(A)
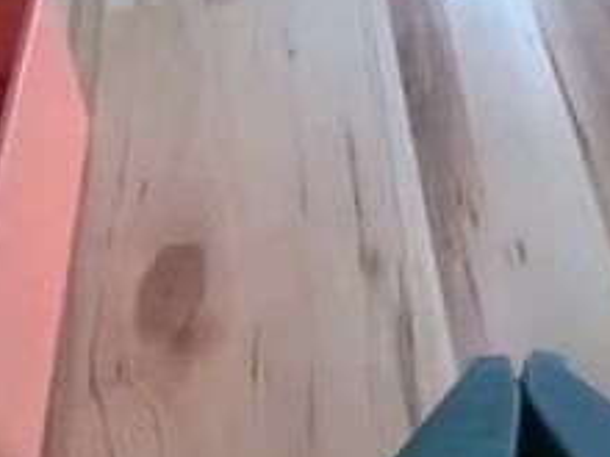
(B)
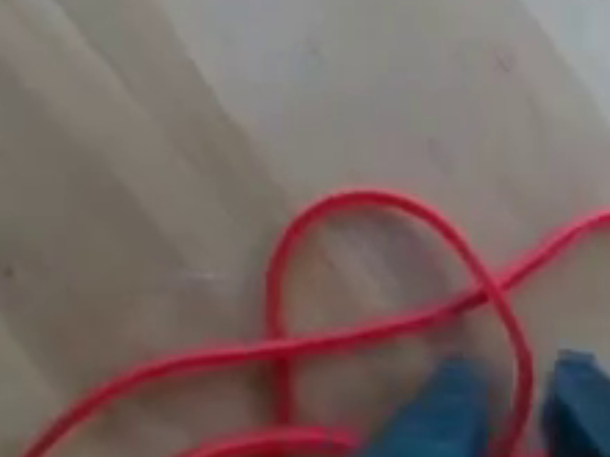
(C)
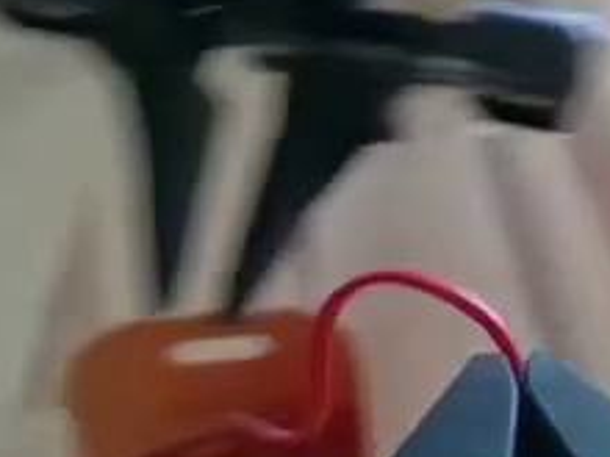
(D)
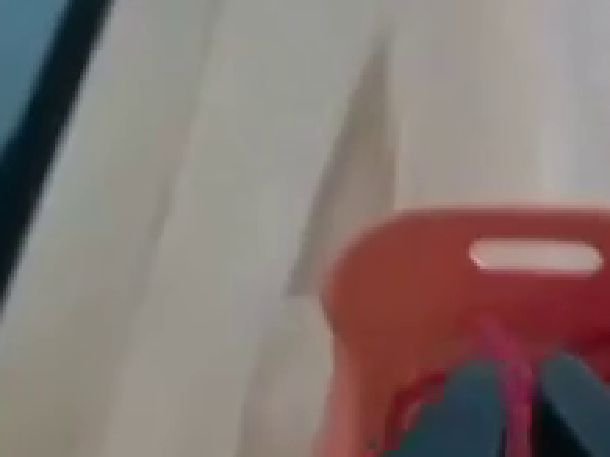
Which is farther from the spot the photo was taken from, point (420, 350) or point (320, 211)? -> point (320, 211)
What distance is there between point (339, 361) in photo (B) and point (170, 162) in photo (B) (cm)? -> 3.2
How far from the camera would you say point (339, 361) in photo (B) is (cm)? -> 11.2
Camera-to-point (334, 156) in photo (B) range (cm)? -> 11.0
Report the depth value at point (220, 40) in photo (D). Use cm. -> 36.8
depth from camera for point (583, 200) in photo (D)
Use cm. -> 28.3
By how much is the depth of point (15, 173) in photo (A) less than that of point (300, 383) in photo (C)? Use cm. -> 15.8
